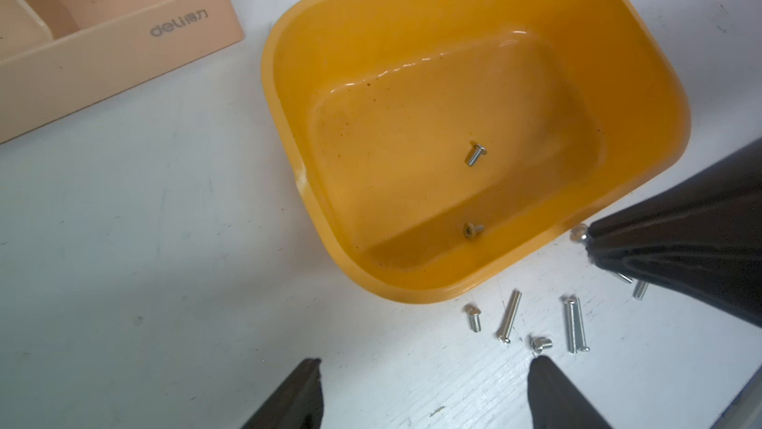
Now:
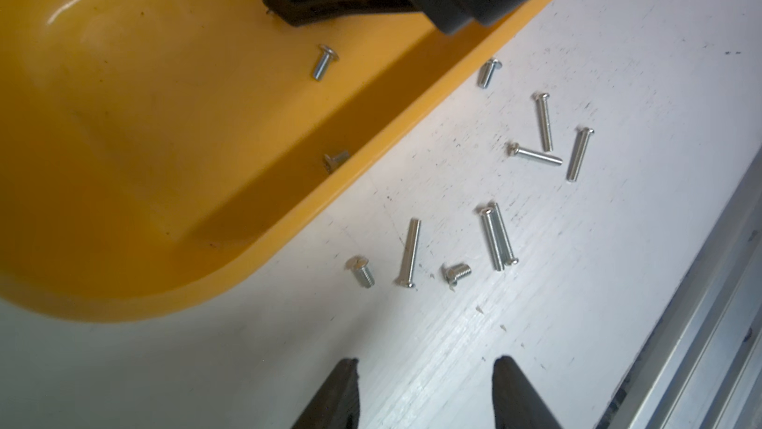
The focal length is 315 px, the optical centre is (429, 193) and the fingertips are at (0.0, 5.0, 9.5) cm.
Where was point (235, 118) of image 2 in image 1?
[413, 180]
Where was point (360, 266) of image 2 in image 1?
[473, 313]
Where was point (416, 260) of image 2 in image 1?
[512, 323]
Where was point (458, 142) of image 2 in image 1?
[556, 243]
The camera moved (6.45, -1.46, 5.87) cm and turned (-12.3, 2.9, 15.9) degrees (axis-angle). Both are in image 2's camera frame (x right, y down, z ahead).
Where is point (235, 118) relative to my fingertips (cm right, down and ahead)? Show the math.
In image 1: (413, 180)
Lens distortion: small
Without the rotation = (413, 180) rotated by (12.3, -2.9, -15.9) degrees = (384, 119)
Shift in x = 384 − 235 = 149 px
Pixels from centre = 384 − 429 = -45 px
Depth = (focal length × move right − pixels from centre × move ahead) / shift = (315 × 6.45 − (-45) × 5.87) / 149 = (2031.75 − (-264.15)) / 149 = 2295.9 / 149 = 15.4 cm
Right of the camera ≈ -9.5 cm
Down from the camera ≈ -3.4 cm
From the fingertips = (right, down, depth) − fingertips = (-9.5, -3.4, 15.4) − (0.0, 5.0, 9.5) = (-9.5, -8.4, 5.9) cm
Between the fingers? no
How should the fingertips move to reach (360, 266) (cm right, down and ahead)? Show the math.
In image 1: (473, 313)
Lens distortion: small
Without the rotation = (473, 313) rotated by (12.3, -2.9, -15.9) degrees = (475, 227)
Shift in x = 475 − 360 = 115 px
Pixels from centre = 475 − 429 = 46 px
Depth = (focal length × move right − pixels from centre × move ahead) / shift = (315 × 6.45 − 46 × 5.87) / 115 = (2031.75 − 270.02) / 115 = 1761.73 / 115 = 15.3 cm
Right of the camera ≈ -3.3 cm
Down from the camera ≈ 3.3 cm
From the fingertips = (right, down, depth) − fingertips = (-3.3, 3.3, 15.3) − (0.0, 5.0, 9.5) = (-3.3, -1.7, 5.8) cm
Between the fingers? no
